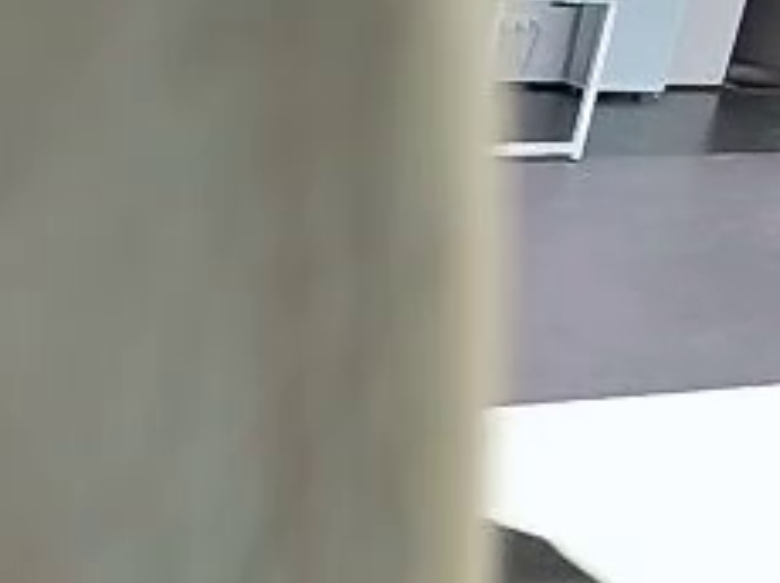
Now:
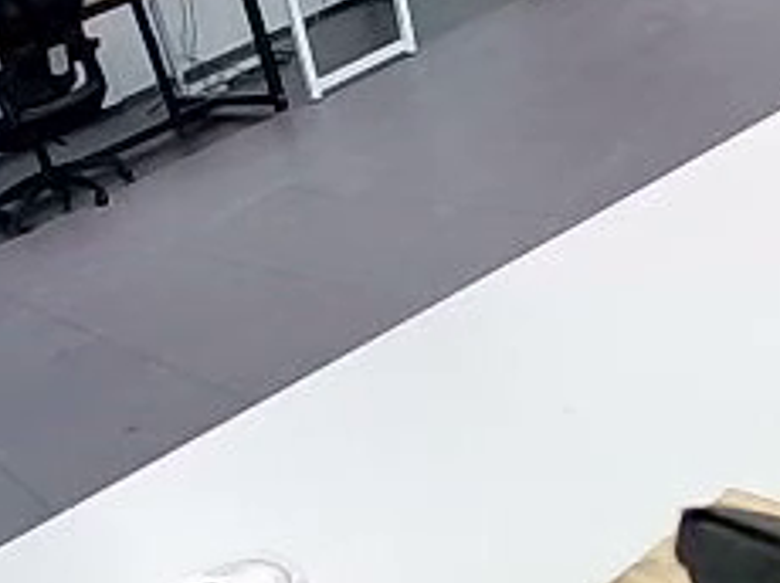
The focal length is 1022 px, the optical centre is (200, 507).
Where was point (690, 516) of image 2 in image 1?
moved
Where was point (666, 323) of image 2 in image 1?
[583, 530]
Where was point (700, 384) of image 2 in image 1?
out of view
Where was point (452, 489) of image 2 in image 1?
out of view
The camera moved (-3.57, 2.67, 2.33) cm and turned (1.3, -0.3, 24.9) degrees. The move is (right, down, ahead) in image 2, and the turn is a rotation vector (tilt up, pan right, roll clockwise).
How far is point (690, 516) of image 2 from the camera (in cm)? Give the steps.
Same point in image 1: it moved, so can't triangulate
Depth by eye ~ 9.2 cm
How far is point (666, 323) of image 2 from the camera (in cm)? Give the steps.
Same point in image 1: (583, 530)
Lens distortion: small
Without the rotation = (583, 530) rotated by (-1.3, 0.3, -24.9) degrees = (568, 388)
Shift in x = 568 - 666 = -98 px
Pixels from centre = 568 - 200 = 368 px
Depth = (focal length * move right - pixels from centre * move ahead) / shift = (1022 * (-3.57) - 368 * 2.33) / (-98) = (-3648.54 - 857.44) / (-98) = -4505.98 / (-98) = 46.0 cm
